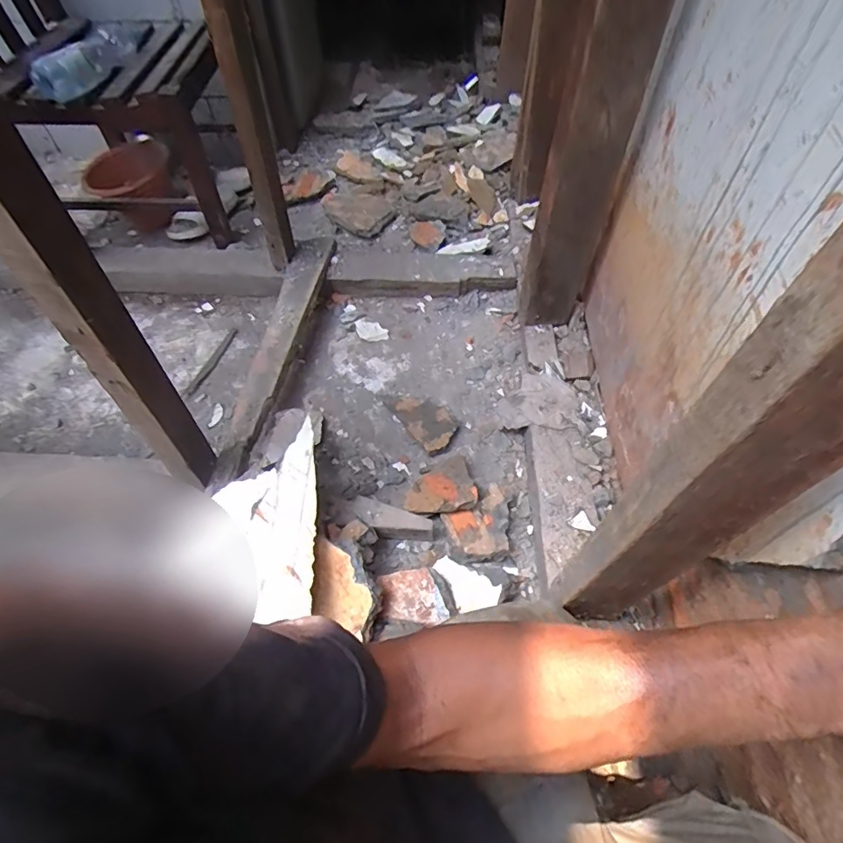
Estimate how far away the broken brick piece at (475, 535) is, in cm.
94.8
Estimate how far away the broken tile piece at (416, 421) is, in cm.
111.5
